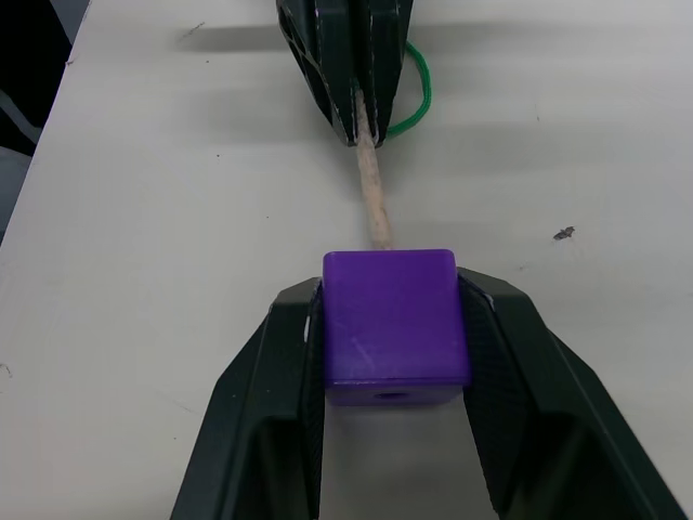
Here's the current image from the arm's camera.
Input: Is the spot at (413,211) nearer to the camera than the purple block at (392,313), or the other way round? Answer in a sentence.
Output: The purple block at (392,313) is the nearer one.
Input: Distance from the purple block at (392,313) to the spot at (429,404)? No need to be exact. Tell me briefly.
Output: Looks like 26 millimeters.
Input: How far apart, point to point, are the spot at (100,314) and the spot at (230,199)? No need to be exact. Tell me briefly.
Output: Close to 46 millimeters.
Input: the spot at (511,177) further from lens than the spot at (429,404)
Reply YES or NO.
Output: YES
